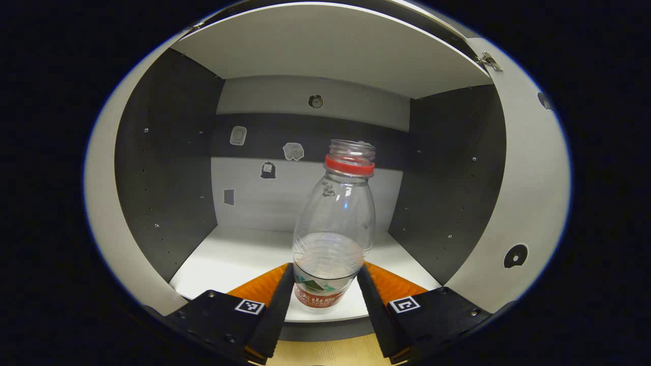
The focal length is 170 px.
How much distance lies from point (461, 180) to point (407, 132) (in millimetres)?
221

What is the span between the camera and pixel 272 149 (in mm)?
341

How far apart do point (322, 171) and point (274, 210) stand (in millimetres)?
158

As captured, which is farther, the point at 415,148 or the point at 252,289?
the point at 415,148

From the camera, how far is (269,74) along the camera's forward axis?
0.936 feet

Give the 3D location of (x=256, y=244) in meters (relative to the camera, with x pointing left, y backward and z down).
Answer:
(0.158, -0.329, 0.154)

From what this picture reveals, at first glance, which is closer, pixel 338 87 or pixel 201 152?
pixel 201 152

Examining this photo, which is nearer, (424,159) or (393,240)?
(424,159)

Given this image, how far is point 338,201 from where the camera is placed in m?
0.092

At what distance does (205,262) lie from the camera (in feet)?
0.727

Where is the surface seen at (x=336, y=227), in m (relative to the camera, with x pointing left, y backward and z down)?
(-0.007, -0.093, 0.029)

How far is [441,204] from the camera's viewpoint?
257 millimetres

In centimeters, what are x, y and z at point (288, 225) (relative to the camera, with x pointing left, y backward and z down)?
(9.3, -40.0, 11.9)

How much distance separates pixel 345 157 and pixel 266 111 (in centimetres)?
31.8

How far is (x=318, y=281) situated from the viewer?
101 millimetres

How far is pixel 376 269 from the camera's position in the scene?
115 mm

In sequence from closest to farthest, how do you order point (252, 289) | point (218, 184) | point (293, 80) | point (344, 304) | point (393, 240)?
point (252, 289) < point (344, 304) < point (293, 80) < point (218, 184) < point (393, 240)

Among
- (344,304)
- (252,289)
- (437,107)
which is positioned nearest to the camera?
(252,289)

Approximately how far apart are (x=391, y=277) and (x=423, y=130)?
0.360 meters

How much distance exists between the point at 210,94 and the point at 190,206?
0.912 ft

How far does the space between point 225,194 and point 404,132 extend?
49.2cm

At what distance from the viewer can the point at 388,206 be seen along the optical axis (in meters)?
0.425

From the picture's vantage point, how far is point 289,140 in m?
0.341
